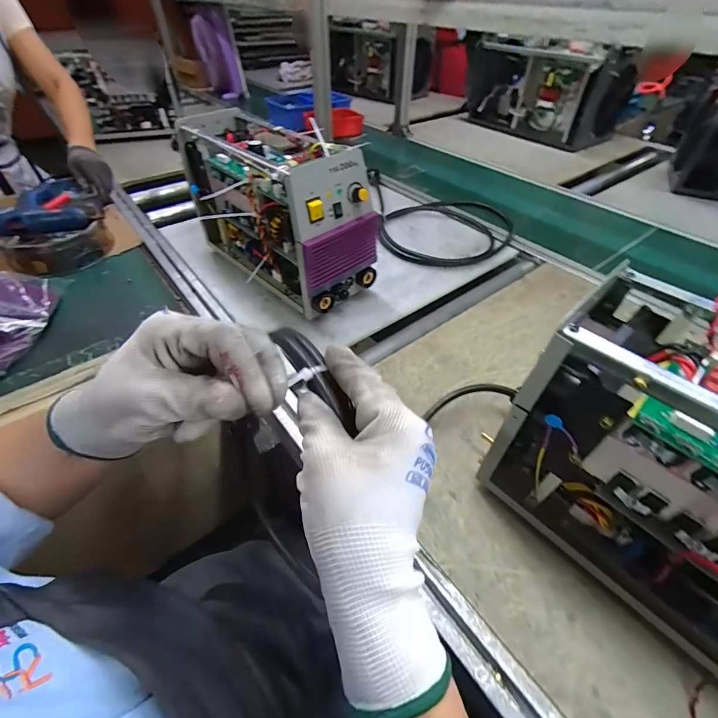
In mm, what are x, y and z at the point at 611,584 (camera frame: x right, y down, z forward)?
(243, 217, 353)

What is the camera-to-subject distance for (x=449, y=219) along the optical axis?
0.910 meters

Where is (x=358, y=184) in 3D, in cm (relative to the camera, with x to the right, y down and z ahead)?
(0.0, -26.1, 54.9)

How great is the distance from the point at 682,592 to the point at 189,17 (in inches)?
92.73

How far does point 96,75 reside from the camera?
1100 millimetres

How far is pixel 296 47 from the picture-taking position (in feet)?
6.849

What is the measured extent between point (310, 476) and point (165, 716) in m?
0.152

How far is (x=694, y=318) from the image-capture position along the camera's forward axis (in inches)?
11.79

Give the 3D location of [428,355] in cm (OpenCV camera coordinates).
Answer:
(11.0, -0.5, 57.7)

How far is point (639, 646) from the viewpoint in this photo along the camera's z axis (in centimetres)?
32.7

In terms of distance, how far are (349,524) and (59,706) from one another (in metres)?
0.163

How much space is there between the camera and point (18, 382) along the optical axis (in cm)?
51.9

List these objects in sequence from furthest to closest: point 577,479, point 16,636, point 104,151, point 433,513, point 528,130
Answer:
point 528,130, point 104,151, point 433,513, point 577,479, point 16,636

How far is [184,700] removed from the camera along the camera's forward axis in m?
0.204

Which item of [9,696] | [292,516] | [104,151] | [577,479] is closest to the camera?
[9,696]

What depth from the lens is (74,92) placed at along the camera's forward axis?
94.8cm

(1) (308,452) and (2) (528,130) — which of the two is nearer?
(1) (308,452)

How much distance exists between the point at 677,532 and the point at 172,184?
1.243 metres

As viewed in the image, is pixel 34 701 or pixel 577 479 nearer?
pixel 34 701

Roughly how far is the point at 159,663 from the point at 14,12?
1346mm

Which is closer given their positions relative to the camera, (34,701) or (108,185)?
(34,701)

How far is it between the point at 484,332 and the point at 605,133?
50.86 inches

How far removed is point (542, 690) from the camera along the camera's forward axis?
0.309 metres
